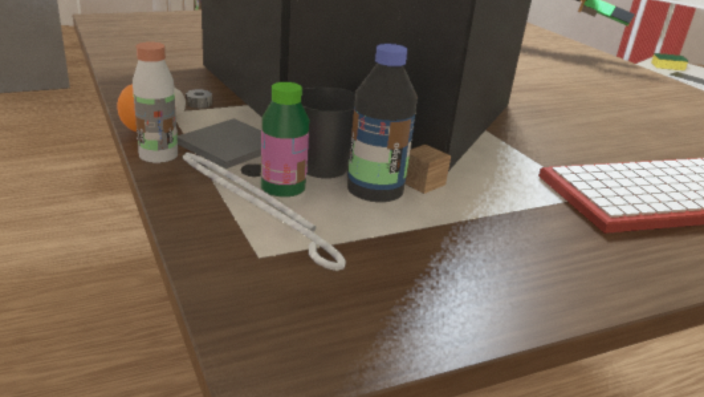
Input: Estimate how far the spot at pixel 656,174 lies from the bottle at 284,142 in the physical scene. (in millimeters)
Output: My estimate is 440 mm.
Input: how far away is the spot at pixel 100,377 from the spot at pixel 310,31
(in millimeters)
Output: Straight line: 1137 mm.
Input: For the spot at pixel 310,31 and the bottle at 284,142, how much farther from the camera is the first (millimeters)?
Output: Estimated 103 mm.
Input: What's the distance between the spot at pixel 660,153 and the spot at pixel 253,102 (millimeters)?
Output: Somewhere around 546 mm.
